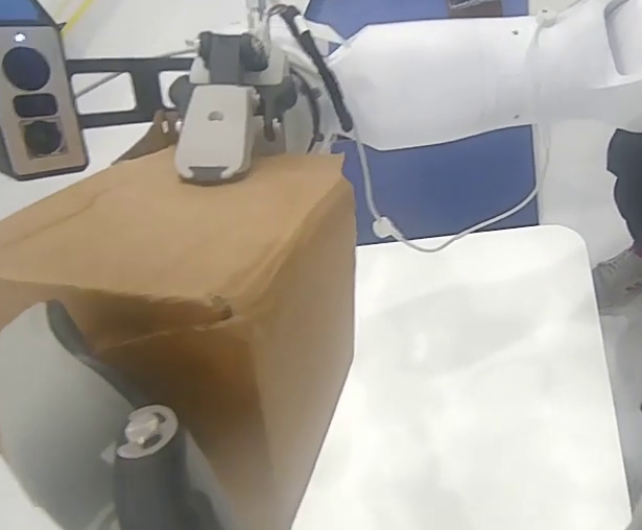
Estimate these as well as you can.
farther one between the spot at pixel <559, 466> and the spot at pixel <21, 188>: The spot at pixel <21, 188>
nearer to lens (the spot at pixel <597, 201> / the spot at pixel <156, 449>): The spot at pixel <156, 449>
the spot at pixel <395, 206> → the spot at pixel <597, 201> length: 93.1 centimeters
camera range to the spot at pixel <78, 458>: 9.1 centimeters
nearer the camera, the spot at pixel <640, 309> or the spot at pixel <395, 206>: The spot at pixel <395, 206>
